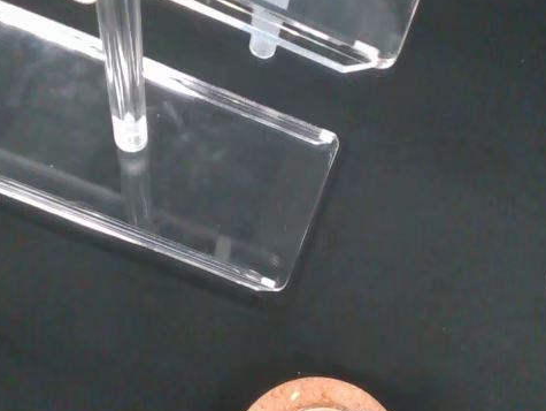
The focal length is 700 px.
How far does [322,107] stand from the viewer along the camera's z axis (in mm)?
391

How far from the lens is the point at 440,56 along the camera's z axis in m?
0.417

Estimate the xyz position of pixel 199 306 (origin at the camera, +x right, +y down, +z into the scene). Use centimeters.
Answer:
(-3.5, 4.8, 33.5)

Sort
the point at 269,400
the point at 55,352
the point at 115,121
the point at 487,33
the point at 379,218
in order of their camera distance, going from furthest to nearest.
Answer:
the point at 487,33, the point at 379,218, the point at 115,121, the point at 55,352, the point at 269,400

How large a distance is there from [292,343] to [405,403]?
6.1cm

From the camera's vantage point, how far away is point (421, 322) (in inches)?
13.66

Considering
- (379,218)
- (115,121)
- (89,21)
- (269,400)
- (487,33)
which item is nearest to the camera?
(269,400)

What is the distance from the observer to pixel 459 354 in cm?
34.3

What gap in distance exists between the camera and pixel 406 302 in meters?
0.350

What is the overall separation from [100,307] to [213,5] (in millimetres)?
179

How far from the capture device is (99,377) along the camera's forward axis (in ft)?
1.037

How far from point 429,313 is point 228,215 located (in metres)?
0.113

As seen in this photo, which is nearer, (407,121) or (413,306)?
(413,306)

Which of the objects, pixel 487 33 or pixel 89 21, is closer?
pixel 89 21

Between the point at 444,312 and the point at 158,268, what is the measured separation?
5.68 inches

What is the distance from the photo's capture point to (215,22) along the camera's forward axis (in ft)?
1.329

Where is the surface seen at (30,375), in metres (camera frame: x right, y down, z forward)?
(-0.106, 0.075, 0.313)

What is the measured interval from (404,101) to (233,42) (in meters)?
0.102

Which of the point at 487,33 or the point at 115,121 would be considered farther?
the point at 487,33

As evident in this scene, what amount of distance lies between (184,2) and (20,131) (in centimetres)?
19.0

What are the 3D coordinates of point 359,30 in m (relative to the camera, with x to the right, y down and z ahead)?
(0.023, -0.047, 0.192)

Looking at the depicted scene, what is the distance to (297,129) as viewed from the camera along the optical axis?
0.382 m

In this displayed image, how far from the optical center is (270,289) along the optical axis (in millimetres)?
343
